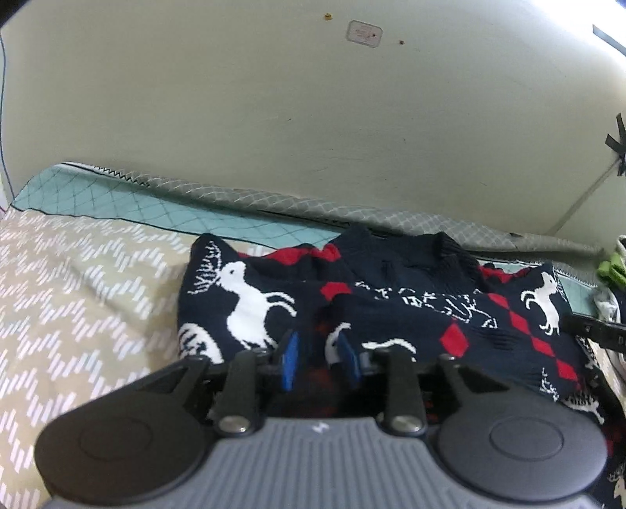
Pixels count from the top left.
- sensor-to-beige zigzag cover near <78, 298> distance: 0.16 meters
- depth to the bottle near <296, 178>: Not in view
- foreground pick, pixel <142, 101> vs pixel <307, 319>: Pixel <307, 319>
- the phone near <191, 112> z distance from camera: Not in the image
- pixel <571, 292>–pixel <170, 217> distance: 0.53 meters
